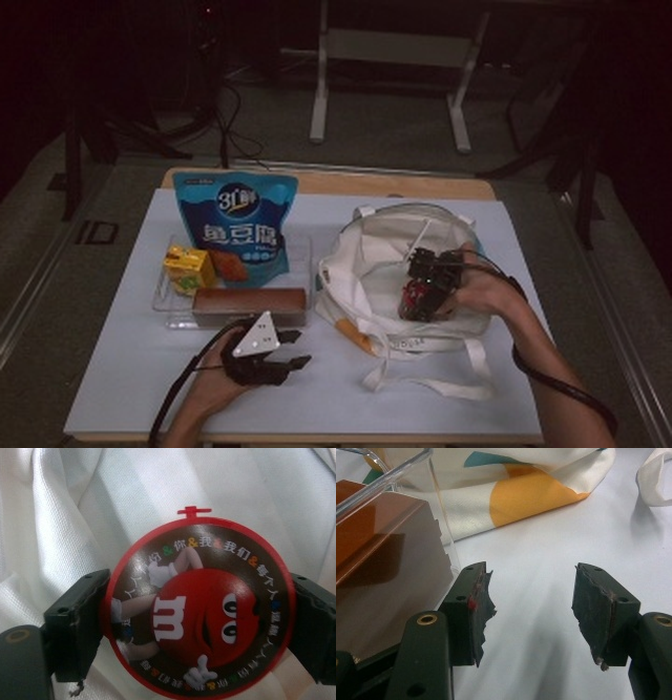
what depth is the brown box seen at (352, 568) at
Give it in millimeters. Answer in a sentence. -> The camera is 74 mm from the brown box seen at (352, 568).
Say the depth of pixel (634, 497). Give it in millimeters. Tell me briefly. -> About 192 mm.
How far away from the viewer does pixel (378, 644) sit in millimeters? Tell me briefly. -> 92 mm from the camera.
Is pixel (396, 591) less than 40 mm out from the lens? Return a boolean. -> False
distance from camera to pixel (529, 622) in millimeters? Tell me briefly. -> Somewhere near 125 mm.
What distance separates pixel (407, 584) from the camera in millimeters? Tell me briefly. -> Maybe 99 mm.
